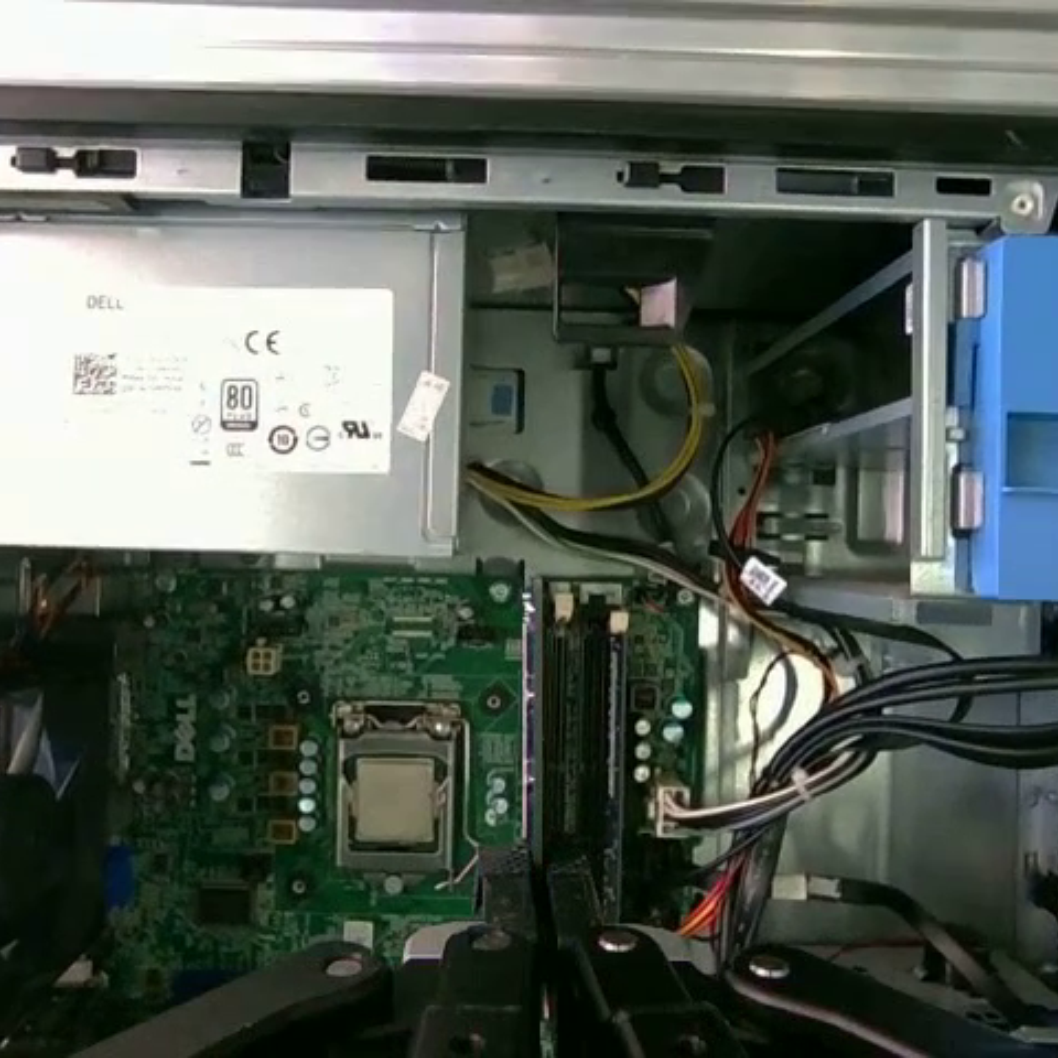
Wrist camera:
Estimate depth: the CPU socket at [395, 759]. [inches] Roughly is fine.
13 inches
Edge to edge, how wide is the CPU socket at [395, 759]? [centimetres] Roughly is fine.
4 centimetres
